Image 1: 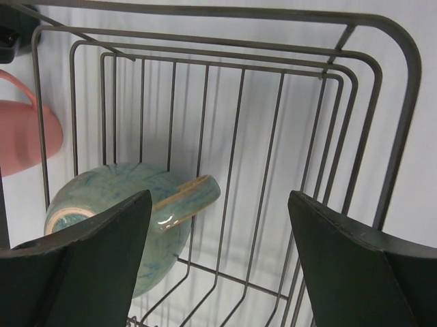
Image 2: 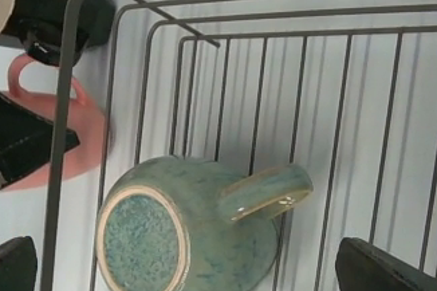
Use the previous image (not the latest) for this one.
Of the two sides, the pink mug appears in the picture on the left.
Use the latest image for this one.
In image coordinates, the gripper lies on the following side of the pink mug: right.
